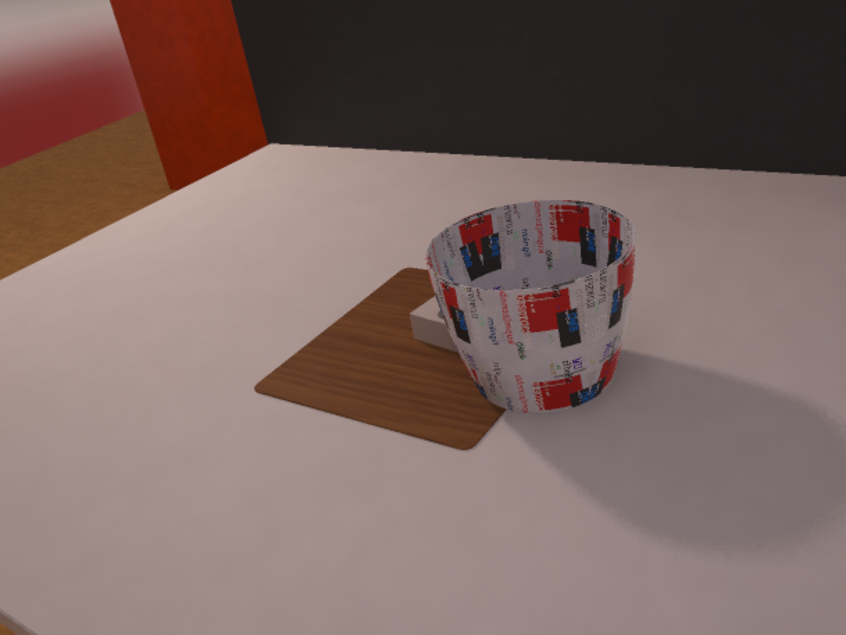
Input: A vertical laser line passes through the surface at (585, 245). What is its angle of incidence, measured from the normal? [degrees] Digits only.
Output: 81
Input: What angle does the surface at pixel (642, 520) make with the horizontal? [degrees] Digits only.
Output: 0
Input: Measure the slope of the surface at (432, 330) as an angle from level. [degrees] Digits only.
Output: 90
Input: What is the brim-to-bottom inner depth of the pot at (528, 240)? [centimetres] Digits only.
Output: 16.5
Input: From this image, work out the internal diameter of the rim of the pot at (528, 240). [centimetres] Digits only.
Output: 21.9
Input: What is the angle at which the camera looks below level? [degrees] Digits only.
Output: 29
